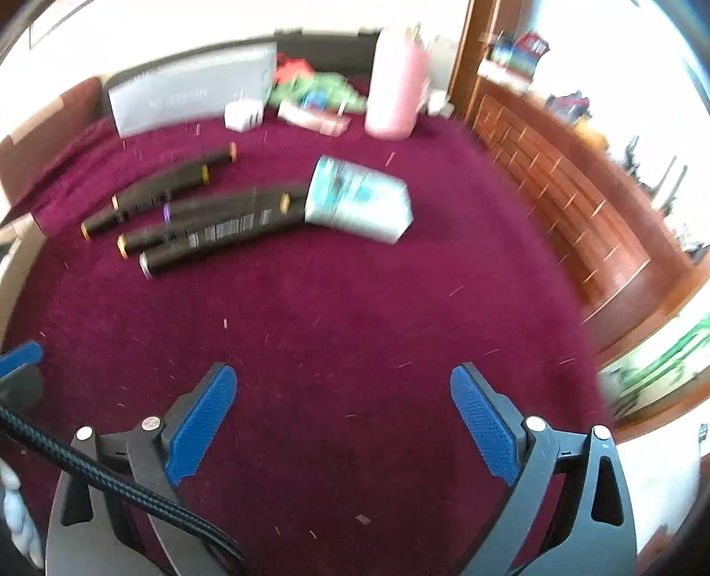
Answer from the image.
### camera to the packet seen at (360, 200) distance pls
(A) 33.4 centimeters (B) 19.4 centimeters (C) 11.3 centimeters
(B) 19.4 centimeters

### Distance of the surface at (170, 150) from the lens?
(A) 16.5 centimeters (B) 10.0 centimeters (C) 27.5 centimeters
(C) 27.5 centimeters

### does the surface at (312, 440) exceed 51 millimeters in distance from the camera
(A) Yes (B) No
(A) Yes

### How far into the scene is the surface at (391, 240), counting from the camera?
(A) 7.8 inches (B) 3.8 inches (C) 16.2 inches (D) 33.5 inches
(A) 7.8 inches

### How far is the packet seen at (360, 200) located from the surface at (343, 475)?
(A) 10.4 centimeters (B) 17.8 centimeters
(B) 17.8 centimeters

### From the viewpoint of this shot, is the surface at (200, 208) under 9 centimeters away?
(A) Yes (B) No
(B) No

